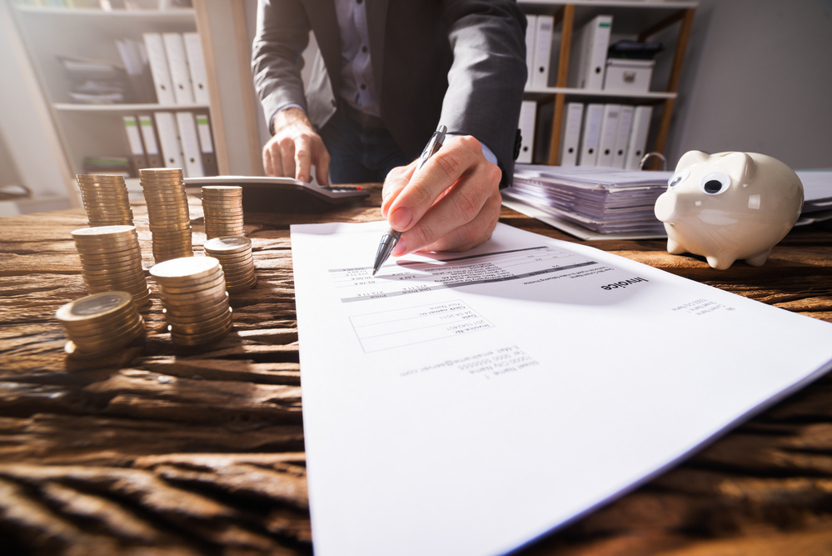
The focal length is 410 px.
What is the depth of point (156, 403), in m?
0.16
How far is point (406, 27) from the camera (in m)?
0.61
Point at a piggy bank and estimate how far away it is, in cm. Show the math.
Pixel: (729, 206)
Endpoints: (655, 216), (802, 196)
Apparent span = √((802 − 655)² + (216 − 196)²) = 148 px
Physical span ≈ 10.0 cm
Distance = focal length × physical span / apparent span = 410 × 10.0 / 148 = 27.7 cm
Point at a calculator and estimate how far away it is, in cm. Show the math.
Pixel: (285, 192)
Endpoints: (185, 184), (368, 196)
Apparent span = √((368 − 185)² + (196 − 184)²) = 183 px
Physical span ≈ 19.4 cm
Distance = focal length × physical span / apparent span = 410 × 19.4 / 183 = 43.5 cm
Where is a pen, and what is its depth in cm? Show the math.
Pixel: (391, 232)
Endpoints: (372, 274), (440, 124)
Apparent span = √((440 − 372)² + (274 − 124)²) = 165 px
Physical span ≈ 11.3 cm
Distance = focal length × physical span / apparent span = 410 × 11.3 / 165 = 28.1 cm
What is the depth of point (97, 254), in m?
0.21
